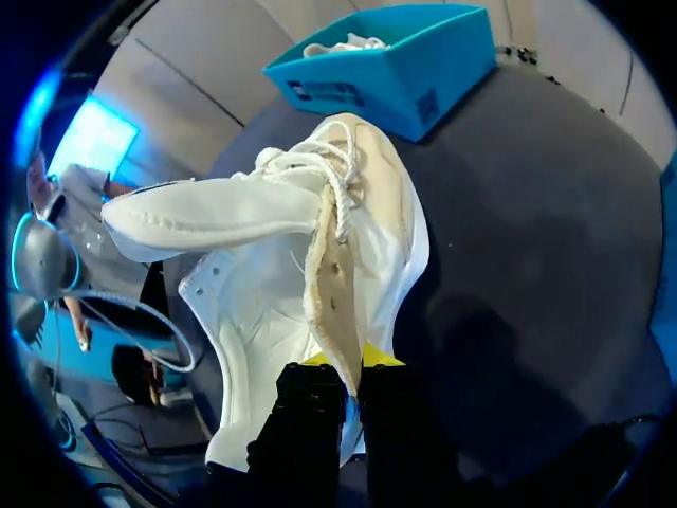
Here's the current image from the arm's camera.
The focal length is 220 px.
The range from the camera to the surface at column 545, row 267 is 16 cm.
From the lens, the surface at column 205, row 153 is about 130 cm away.
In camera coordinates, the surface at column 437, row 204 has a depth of 23 cm.
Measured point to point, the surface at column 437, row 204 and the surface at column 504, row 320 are 14 cm apart.
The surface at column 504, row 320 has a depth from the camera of 17 cm.
